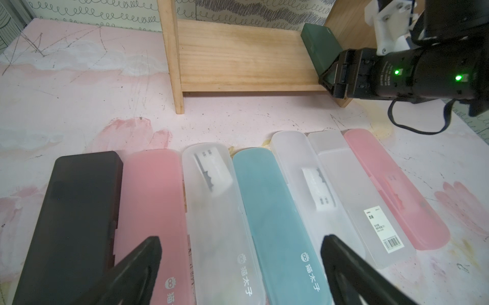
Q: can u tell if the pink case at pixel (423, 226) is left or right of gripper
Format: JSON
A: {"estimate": "right"}
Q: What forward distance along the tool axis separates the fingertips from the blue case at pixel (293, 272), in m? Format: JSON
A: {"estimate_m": 0.059}
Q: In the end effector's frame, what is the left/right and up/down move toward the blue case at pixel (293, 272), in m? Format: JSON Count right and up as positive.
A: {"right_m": 0.063, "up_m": -0.132}
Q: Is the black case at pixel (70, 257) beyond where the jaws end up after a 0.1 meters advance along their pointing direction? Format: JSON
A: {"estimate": false}
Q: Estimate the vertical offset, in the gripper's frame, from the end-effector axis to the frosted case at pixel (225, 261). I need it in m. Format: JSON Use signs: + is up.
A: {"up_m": -0.114}
